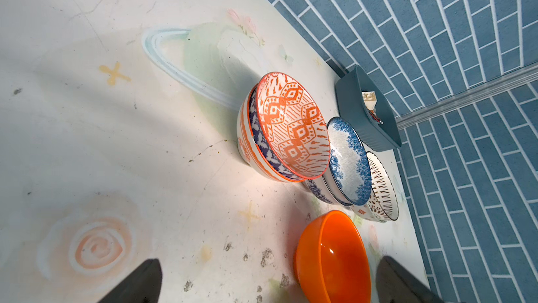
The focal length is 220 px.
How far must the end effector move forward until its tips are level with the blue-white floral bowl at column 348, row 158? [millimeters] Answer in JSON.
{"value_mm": 239}
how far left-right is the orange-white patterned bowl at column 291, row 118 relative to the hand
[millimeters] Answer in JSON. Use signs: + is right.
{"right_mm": 31}
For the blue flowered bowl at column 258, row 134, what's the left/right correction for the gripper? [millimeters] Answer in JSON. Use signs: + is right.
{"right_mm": -9}
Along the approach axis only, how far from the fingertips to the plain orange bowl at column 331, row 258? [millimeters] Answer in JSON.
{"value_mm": 128}
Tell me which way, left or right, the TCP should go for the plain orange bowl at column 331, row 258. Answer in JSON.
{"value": "right"}
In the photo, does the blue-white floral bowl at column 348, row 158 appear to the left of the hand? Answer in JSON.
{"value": false}
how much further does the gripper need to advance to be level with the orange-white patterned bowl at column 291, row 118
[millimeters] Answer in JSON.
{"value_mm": 212}
